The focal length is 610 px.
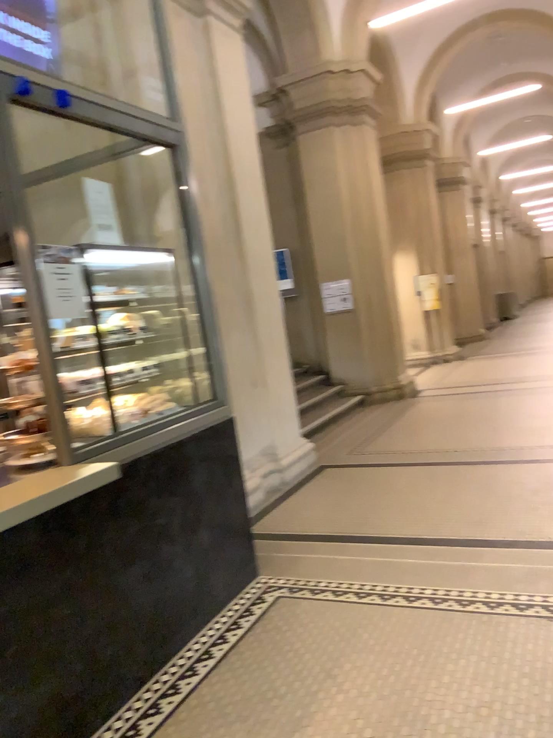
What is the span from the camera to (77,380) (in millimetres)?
2844

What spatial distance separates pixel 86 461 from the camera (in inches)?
95.4

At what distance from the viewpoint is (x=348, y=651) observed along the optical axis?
2.58 metres

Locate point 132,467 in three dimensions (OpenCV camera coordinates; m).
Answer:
(-0.63, 0.43, 2.66)

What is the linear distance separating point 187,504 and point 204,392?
0.88 m

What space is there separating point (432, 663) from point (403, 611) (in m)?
0.42

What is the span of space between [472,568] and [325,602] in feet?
2.58

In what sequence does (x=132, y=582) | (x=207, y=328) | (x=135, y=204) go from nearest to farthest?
1. (x=132, y=582)
2. (x=207, y=328)
3. (x=135, y=204)

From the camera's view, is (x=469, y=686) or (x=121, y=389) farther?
(x=121, y=389)

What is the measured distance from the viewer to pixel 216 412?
332 centimetres

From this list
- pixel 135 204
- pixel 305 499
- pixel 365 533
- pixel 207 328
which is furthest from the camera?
pixel 305 499

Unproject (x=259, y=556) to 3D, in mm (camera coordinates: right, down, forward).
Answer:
(-111, 1146, 3719)

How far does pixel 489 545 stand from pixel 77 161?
3.21m

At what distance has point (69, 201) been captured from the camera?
402 cm

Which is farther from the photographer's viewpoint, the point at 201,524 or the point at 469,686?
the point at 201,524

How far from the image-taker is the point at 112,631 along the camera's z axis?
2461 millimetres

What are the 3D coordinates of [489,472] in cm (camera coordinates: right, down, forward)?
(159, 79, 461)

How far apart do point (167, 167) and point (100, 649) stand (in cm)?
306

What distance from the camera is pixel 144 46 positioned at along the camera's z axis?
13.4 feet

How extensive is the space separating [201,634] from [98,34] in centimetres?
371

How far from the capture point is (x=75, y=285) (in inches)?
101

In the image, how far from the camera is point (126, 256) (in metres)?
2.96
